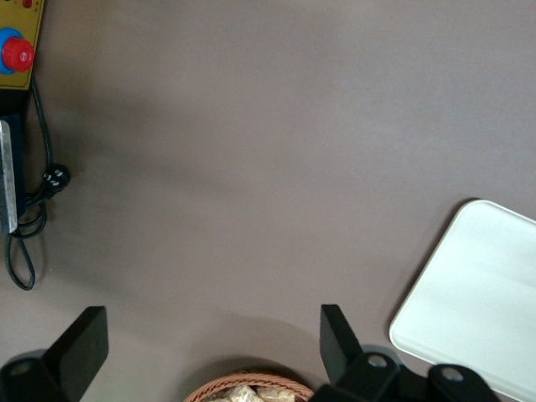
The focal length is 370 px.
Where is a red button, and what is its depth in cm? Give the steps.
Location: (15, 53)
Endpoints: (12, 69), (23, 39)
Apparent span = √((23 - 12)² + (69 - 39)²) = 32 px
Real span ≈ 3.8 cm
Depth = focal length · real span / apparent span = 370 · 3.8 / 32 = 43.9 cm
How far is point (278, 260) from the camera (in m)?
0.539
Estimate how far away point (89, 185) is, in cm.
53.4
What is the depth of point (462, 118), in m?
0.486
